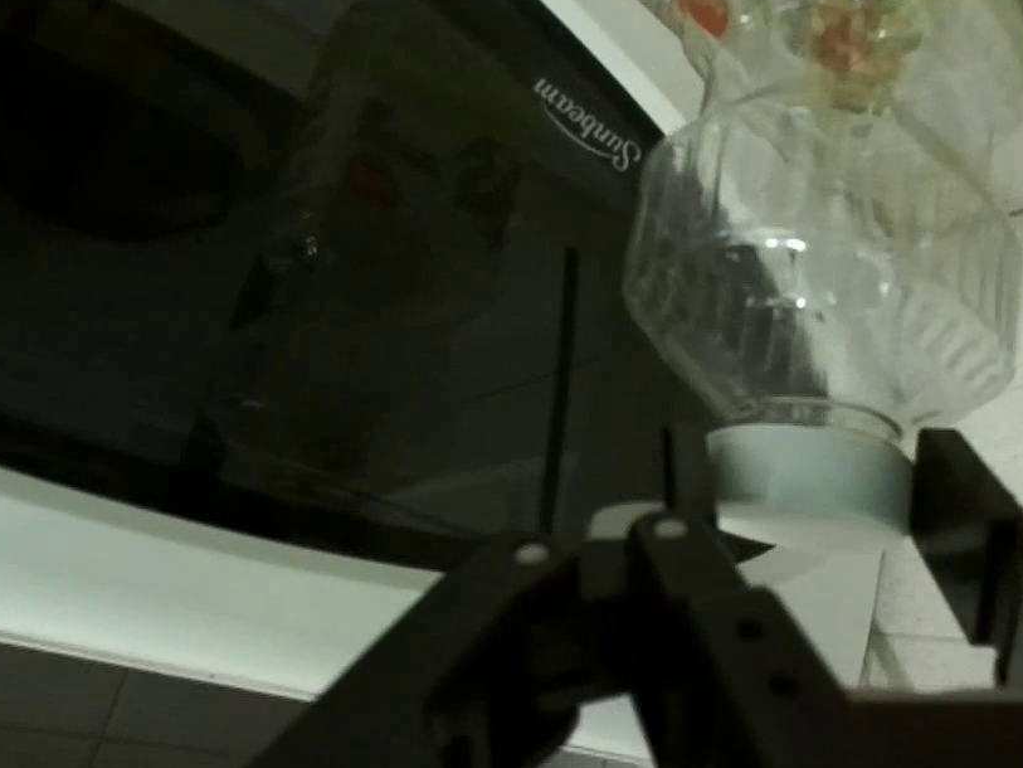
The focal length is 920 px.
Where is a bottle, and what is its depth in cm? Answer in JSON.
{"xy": [824, 253], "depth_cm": 15.6}
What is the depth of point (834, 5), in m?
0.175
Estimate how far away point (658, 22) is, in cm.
31.6
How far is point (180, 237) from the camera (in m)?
0.202
